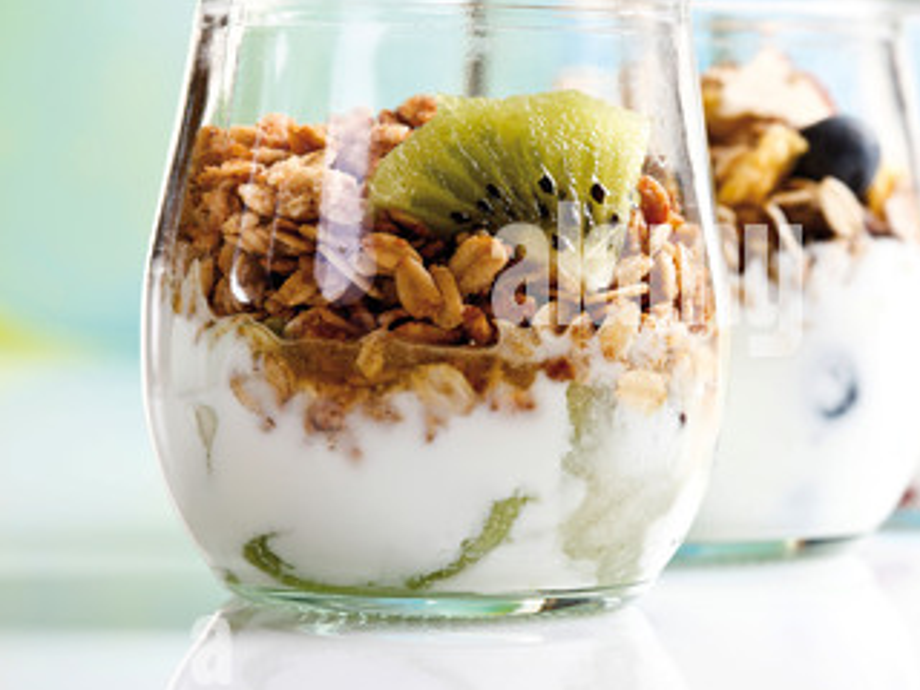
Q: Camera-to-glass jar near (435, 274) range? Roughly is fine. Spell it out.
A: Forty-three centimetres
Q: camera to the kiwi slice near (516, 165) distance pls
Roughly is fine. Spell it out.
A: Forty-four centimetres
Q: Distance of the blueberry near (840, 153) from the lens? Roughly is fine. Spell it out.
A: Fifty centimetres
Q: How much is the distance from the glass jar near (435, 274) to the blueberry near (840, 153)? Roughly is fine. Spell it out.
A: Nine centimetres
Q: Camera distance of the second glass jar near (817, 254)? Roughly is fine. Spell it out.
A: Fifty centimetres
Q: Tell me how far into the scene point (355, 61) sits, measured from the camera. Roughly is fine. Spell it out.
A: Forty-five centimetres
